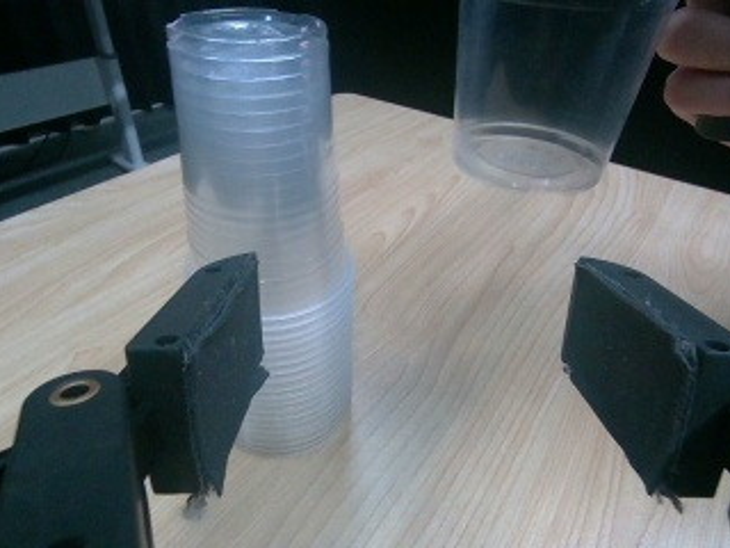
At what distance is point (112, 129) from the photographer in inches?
80.32

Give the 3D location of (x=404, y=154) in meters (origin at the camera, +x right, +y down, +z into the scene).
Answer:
(0.043, -0.129, 0.534)

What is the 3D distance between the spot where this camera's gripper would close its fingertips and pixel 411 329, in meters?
0.203

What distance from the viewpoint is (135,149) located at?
66.85 inches

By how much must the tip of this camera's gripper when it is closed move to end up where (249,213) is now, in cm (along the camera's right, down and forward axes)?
(-4.9, -2.8, 5.4)

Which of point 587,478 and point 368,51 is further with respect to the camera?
point 368,51

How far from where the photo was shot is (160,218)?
413mm

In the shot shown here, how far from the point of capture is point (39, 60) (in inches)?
63.36

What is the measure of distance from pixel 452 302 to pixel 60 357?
9.58 inches

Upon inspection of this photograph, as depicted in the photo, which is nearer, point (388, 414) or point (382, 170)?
point (388, 414)

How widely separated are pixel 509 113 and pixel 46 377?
277mm

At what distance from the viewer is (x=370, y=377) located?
281 millimetres

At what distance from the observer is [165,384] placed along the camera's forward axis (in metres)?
0.067

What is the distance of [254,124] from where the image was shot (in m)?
0.153

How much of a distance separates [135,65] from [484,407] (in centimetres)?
228.4

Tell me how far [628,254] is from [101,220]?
0.427m

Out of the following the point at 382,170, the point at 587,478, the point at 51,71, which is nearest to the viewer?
the point at 587,478

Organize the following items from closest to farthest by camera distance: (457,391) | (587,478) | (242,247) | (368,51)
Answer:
(242,247), (587,478), (457,391), (368,51)

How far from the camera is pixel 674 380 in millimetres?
71

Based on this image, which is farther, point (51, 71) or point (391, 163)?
point (51, 71)

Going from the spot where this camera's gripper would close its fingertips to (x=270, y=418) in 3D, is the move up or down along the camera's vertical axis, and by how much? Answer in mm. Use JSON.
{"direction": "down", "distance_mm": 57}

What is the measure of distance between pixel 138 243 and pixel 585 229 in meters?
0.364

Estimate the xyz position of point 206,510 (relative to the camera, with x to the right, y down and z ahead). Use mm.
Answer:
(-70, 104, 217)

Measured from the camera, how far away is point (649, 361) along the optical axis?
7.7cm

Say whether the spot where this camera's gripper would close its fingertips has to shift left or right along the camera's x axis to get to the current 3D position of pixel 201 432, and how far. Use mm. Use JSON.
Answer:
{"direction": "left", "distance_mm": 34}

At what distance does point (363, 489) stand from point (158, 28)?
2.336 metres

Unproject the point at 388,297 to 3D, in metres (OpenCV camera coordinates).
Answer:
(0.016, 0.016, 0.338)
